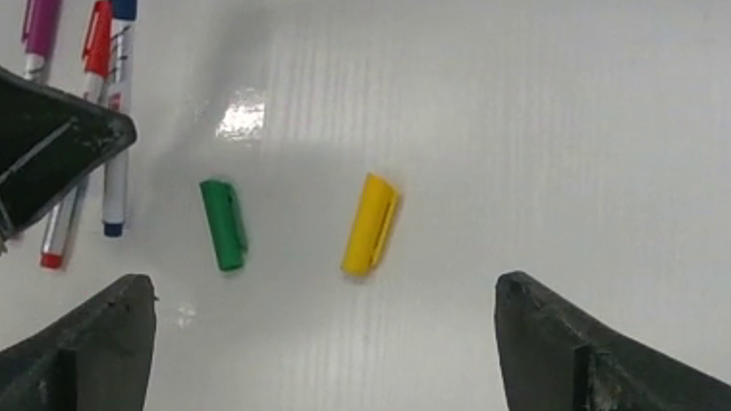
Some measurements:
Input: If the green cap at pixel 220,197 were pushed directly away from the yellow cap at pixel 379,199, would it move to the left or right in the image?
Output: left
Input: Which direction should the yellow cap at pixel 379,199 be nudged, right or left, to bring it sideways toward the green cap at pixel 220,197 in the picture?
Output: left
